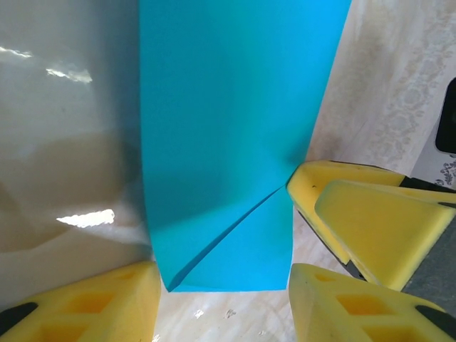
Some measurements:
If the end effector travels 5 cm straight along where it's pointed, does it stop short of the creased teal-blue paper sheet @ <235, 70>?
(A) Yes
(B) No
B
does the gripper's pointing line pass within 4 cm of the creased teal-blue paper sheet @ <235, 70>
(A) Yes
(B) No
B
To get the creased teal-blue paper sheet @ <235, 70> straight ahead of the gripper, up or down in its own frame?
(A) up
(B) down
A
